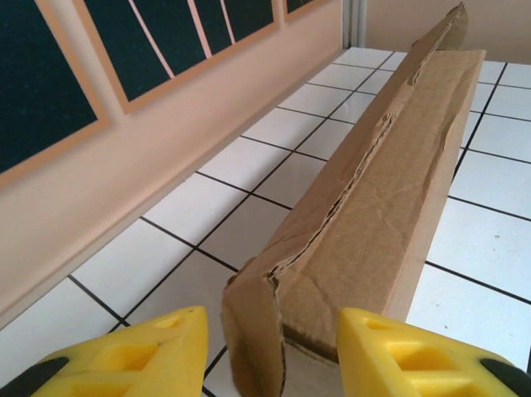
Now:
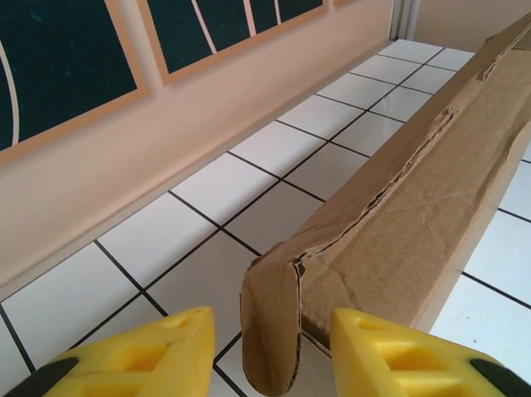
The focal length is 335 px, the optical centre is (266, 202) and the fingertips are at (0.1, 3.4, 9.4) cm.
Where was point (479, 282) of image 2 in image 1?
[443, 270]
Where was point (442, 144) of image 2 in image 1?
[387, 144]
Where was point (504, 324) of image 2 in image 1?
[471, 308]
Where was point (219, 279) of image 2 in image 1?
[198, 299]
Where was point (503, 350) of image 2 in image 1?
[473, 333]
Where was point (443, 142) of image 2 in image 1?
[388, 142]
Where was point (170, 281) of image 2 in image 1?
[148, 308]
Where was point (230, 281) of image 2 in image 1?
[211, 301]
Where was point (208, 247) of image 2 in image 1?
[184, 268]
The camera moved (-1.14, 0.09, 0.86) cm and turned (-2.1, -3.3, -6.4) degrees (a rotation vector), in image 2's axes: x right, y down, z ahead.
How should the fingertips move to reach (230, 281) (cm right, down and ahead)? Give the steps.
In image 1: (211, 301)
Lens distortion: small
Without the rotation = (211, 301) rotated by (2.1, 3.3, 6.4) degrees = (221, 281)
Shift in x = 221 - 230 = -9 px, too small to triangulate
Estimated depth ~ 31.1 cm
Right of the camera = (x - centre x) * depth / focal length = (230 - 266) * 31.1 / 335 = -3.3 cm
Down from the camera = (y - centre y) * depth / focal length = (281 - 202) * 31.1 / 335 = 7.3 cm
Offset = (right, down, depth) - fingertips = (-3.3, 7.3, 31.1) - (0.1, 3.4, 9.4) = (-3.4, 3.9, 21.7) cm
If I closed now, would that point be between the fingertips? no
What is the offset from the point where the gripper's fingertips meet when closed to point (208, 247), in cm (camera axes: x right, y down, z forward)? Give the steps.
In image 1: (184, 268)
Lens distortion: small
Without the rotation = (184, 268) rotated by (2.1, 3.3, 6.4) degrees = (199, 246)
Shift in x = 199 - 208 = -9 px, too small to triangulate
Estimated depth ~ 34.3 cm
Right of the camera = (x - centre x) * depth / focal length = (208 - 266) * 34.3 / 335 = -5.9 cm
Down from the camera = (y - centre y) * depth / focal length = (247 - 202) * 34.3 / 335 = 4.6 cm
Offset = (right, down, depth) - fingertips = (-5.9, 4.6, 34.3) - (0.1, 3.4, 9.4) = (-6.0, 1.2, 24.9) cm
If I closed now, would that point be between the fingertips? no
